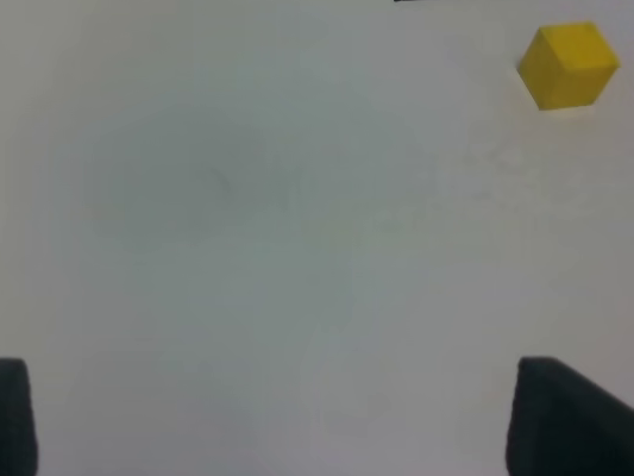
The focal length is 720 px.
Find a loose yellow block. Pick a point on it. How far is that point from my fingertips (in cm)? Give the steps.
Where the fingertips would meet: at (279, 381), depth ≈ 12.4 cm
Loose yellow block: at (567, 64), depth ≈ 43.1 cm
Ahead = object depth - fingertip depth = 43.1 - 12.4 = 30.7 cm
Right of the fingertips ≈ 17.9 cm
Down from the fingertips ≈ -11.3 cm
Distance = sqrt(ahead^2 + right^2 + down^2) = sqrt(30.7^2 + 17.9^2 + (-11.3)^2) = 37.3 cm
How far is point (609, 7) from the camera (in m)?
0.525
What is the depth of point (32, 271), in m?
0.357
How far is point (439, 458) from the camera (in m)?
0.318
